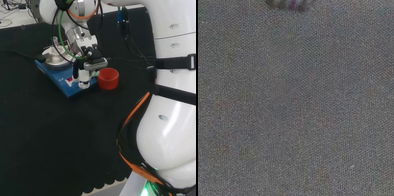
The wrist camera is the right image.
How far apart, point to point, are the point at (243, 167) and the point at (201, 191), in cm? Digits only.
1.9
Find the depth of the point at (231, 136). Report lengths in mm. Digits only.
228
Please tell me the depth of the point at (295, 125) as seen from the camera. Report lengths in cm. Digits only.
22.9
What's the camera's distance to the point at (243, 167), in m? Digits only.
0.228
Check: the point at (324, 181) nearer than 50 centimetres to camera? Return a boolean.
True
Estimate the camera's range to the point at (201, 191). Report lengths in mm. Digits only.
228
